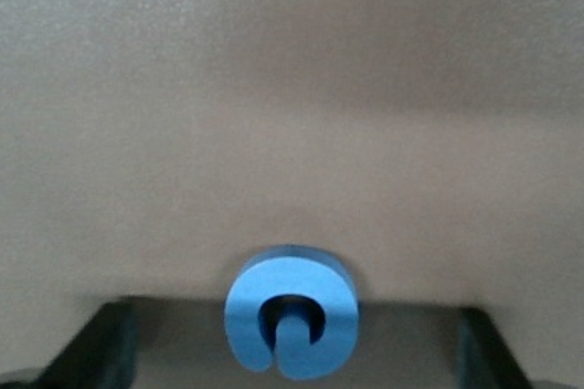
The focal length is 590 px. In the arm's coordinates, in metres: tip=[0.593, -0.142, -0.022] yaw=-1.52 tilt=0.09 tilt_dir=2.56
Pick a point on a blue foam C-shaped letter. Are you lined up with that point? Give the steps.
Blue foam C-shaped letter: at (290, 313)
Going straight down, the gripper lands at: (295, 340)
Offset right in the picture ≈ 0.001 m
Offset up in the picture ≈ 0.020 m
Picture right, in the arm's axes = (cos(yaw), sin(yaw)) = (cos(-1.52), sin(-1.52)) = (0.051, -0.999)
Picture up, in the arm's axes = (-sin(yaw), cos(yaw)) = (0.999, 0.051)
Move = offset right * picture right + offset up * picture up = 0.001 * (0.051, -0.999) + 0.020 * (0.999, 0.051) = (0.020, 0.000) m
Target = tip + move = (0.593, -0.142) + (0.020, 0.000) = (0.613, -0.142) m
Distance to move = sqrt(0.020^2 + 0.000^2) = 0.02000 m
Lined up (within 0.02 m)? 0.02000 >= 0.02, so no
